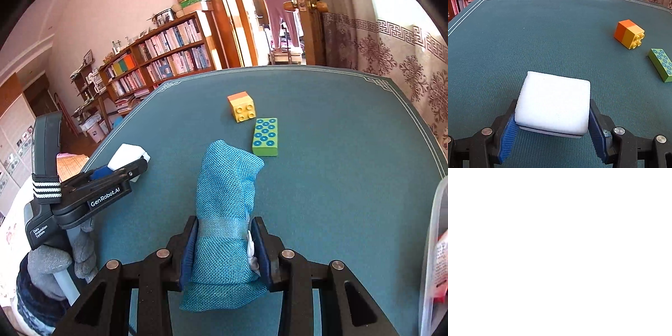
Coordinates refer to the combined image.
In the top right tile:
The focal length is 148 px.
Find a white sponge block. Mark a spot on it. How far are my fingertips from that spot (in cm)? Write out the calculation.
Where the fingertips would meet: at (554, 102), depth ~ 13.1 cm
White sponge block: at (553, 104), depth ~ 10.1 cm
Ahead = object depth - fingertip depth = 10.1 - 13.1 = -3.0 cm
Right of the fingertips ~ 0.0 cm
Down from the fingertips ~ -0.7 cm
Distance = sqrt(ahead**2 + right**2 + down**2) = sqrt((-3.0)**2 + 0.0**2 + (-0.7)**2) = 3.1 cm
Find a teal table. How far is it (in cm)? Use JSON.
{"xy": [529, 39], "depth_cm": 23.3}
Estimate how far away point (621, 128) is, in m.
0.08
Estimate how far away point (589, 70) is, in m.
0.19
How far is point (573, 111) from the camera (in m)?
0.10
